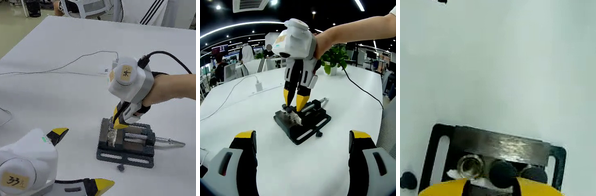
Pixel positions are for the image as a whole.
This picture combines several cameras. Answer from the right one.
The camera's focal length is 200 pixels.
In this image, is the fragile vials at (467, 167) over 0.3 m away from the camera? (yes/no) No.
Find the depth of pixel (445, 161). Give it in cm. The depth is 18.5 cm.
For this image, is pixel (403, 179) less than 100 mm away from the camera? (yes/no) No.
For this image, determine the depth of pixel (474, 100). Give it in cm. That's 20.9 cm.
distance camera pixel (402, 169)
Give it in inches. 7.1 in from the camera.
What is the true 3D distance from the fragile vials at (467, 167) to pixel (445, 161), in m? I'd say 0.051 m.
